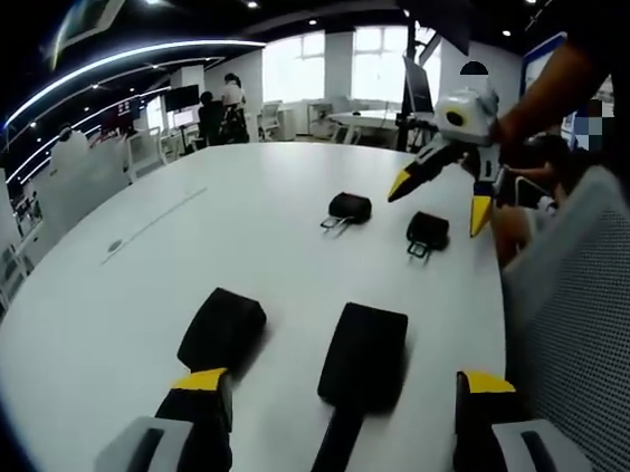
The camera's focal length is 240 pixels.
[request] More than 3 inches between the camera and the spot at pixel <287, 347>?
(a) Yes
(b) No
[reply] (a)
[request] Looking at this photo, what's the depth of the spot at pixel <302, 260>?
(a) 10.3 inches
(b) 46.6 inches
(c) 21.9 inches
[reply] (a)
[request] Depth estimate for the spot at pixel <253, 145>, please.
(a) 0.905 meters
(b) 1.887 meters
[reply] (a)
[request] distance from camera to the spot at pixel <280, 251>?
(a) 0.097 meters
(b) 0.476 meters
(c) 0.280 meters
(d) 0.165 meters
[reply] (c)
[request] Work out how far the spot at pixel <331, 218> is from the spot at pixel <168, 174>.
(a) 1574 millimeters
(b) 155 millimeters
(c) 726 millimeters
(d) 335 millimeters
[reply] (c)
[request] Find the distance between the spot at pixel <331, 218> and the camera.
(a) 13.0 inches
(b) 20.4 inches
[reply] (a)
